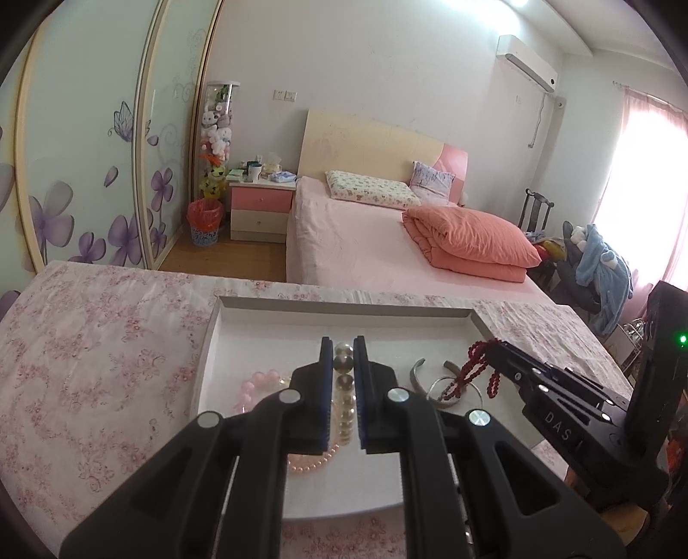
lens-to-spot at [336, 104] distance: 172 centimetres
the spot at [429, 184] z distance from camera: 200 centimetres
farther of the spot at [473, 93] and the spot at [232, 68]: the spot at [473, 93]
